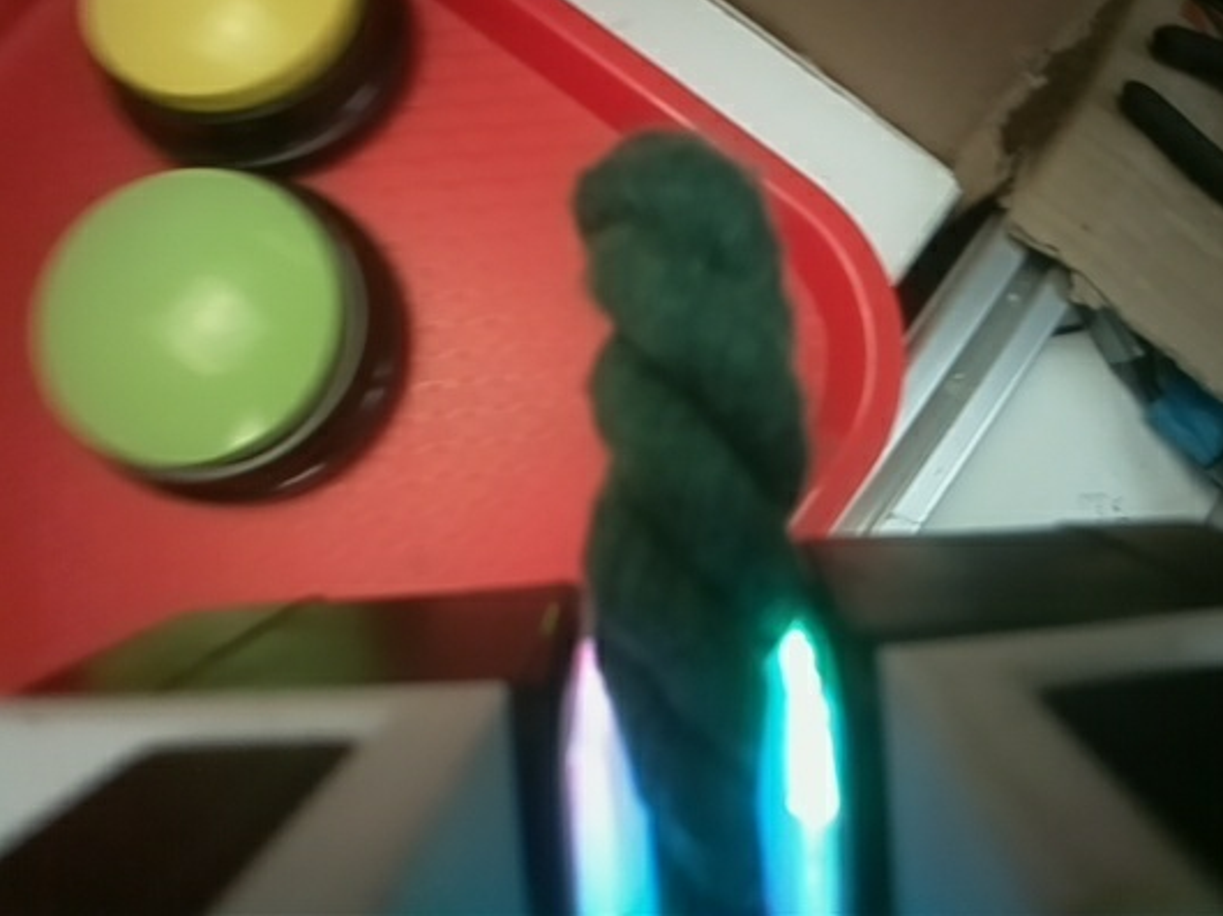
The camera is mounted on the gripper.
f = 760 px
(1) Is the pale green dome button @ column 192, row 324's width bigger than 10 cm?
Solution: No.
